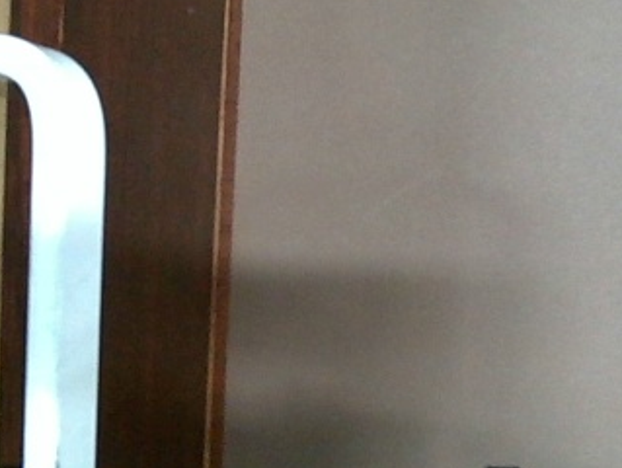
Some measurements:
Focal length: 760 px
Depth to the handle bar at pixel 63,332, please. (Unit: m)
Approximately 0.135 metres
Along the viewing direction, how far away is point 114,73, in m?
Approximately 0.217 metres
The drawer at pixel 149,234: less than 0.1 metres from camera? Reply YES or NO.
NO
